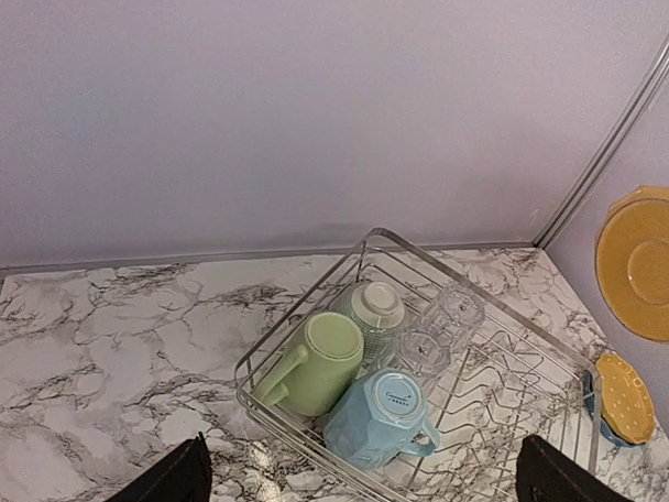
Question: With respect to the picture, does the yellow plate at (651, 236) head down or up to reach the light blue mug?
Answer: down

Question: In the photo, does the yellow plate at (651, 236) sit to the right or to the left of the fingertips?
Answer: right

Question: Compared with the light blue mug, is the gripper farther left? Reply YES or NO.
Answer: YES

